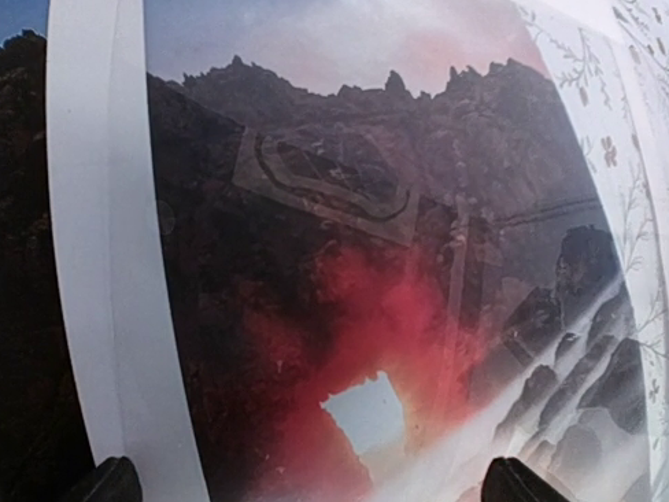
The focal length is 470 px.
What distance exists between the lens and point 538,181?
17.1 centimetres

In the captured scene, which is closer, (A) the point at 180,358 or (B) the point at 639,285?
(A) the point at 180,358

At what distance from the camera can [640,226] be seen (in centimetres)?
21.7

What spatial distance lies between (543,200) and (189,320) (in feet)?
0.455

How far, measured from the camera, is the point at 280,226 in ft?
0.388

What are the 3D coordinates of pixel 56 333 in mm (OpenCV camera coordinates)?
(-61, 19, 90)

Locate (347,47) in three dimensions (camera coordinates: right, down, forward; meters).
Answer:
(0.004, -0.062, 0.134)

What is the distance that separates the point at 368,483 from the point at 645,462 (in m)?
0.191

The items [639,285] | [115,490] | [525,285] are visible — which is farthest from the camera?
[639,285]

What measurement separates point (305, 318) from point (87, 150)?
0.068 meters

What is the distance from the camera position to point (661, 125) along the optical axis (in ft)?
0.828

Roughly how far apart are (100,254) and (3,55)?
0.057 meters

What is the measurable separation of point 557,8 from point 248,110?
0.186 meters

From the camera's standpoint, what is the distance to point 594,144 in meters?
0.200

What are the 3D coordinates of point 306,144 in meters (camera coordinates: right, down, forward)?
(-0.007, -0.029, 0.124)

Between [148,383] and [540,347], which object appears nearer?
[148,383]

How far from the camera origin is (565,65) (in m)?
0.197

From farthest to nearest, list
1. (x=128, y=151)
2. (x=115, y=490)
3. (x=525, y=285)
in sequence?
(x=525, y=285) > (x=128, y=151) > (x=115, y=490)

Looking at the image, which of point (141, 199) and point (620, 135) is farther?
point (620, 135)

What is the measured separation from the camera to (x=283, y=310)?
0.382ft

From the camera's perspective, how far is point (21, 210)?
88 millimetres

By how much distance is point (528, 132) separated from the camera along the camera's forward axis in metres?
0.172
